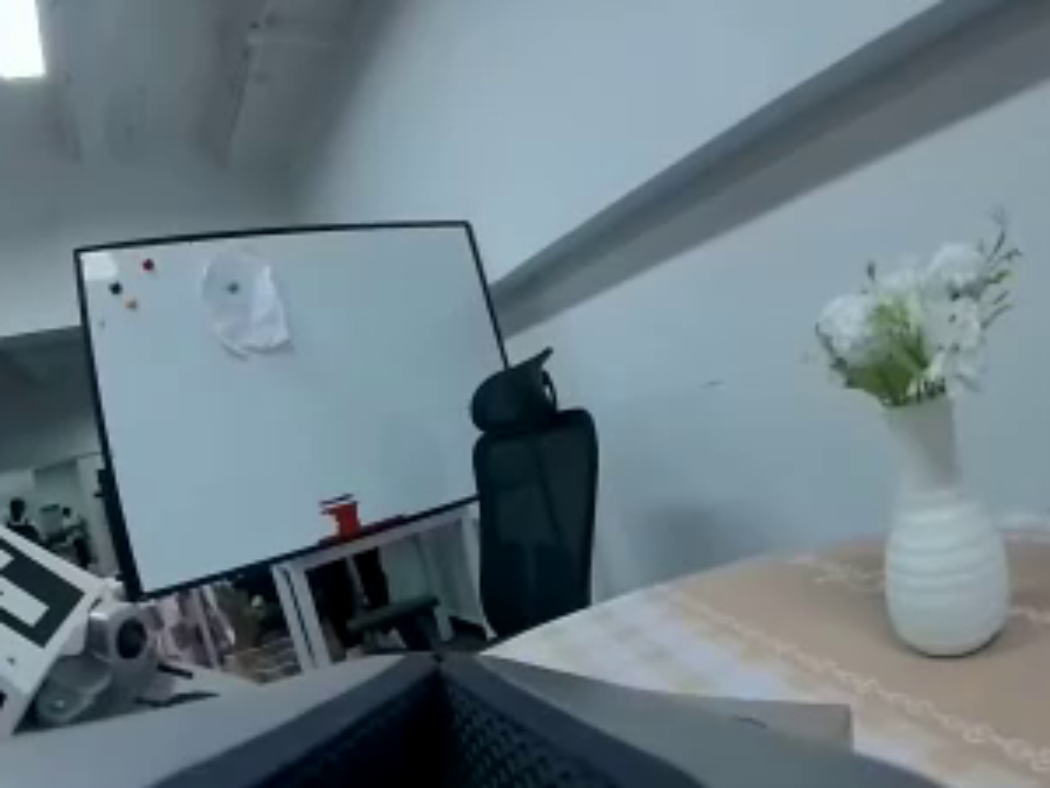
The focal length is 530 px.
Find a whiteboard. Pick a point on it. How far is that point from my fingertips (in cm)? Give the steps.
Where the fingertips would meet: pixel (419, 657), depth ≈ 10.7 cm
Whiteboard: pixel (229, 450), depth ≈ 127.2 cm
Ahead = object depth - fingertip depth = 127.2 - 10.7 = 116.5 cm
Right of the fingertips ≈ -55.4 cm
Down from the fingertips ≈ 5.2 cm
Distance = √(ahead² + right² + down²) = √(116.5² + (-55.4)² + 5.2²) = 129.1 cm
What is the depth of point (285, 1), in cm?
197.1
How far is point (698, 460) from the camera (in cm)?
134.1
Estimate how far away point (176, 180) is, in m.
2.995
